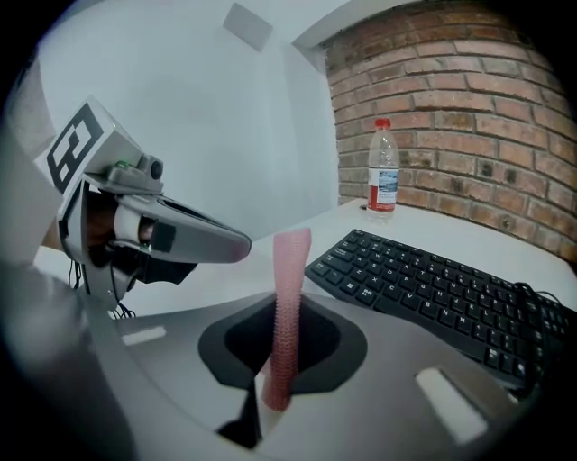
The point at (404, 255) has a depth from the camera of 0.14 meters.
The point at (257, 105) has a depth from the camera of 0.36 meters.
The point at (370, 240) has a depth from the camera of 0.19 meters.
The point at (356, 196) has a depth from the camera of 0.51 meters.
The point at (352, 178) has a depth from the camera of 0.50 meters.
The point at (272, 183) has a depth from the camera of 0.45 meters.
